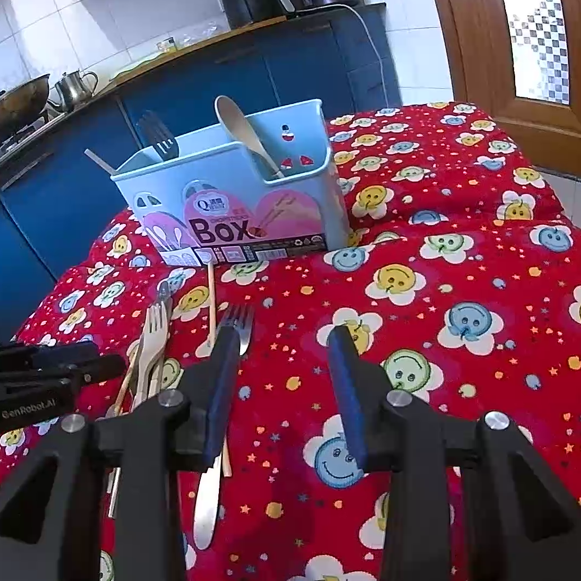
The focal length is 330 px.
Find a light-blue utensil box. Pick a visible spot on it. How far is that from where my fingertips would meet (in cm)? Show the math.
Where the fingertips would meet: at (284, 343), depth ≈ 12.9 cm
Light-blue utensil box: at (213, 203), depth ≈ 25.6 cm
Ahead = object depth − fingertip depth = 25.6 − 12.9 = 12.7 cm
Right of the fingertips ≈ -5.5 cm
Down from the fingertips ≈ -7.4 cm
Distance = √(ahead² + right² + down²) = √(12.7² + (-5.5)² + (-7.4)²) = 15.7 cm
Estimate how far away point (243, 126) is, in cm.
26.1
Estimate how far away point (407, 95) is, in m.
1.44
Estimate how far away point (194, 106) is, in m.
0.84
